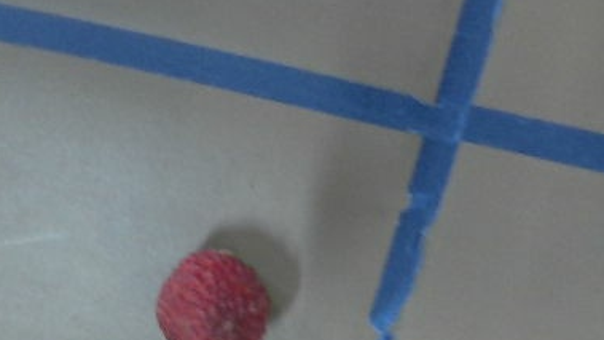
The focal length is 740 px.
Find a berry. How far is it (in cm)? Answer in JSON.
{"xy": [212, 307], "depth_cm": 19.2}
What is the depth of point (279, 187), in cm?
20.6
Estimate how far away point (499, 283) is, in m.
0.205
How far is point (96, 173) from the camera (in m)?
0.211
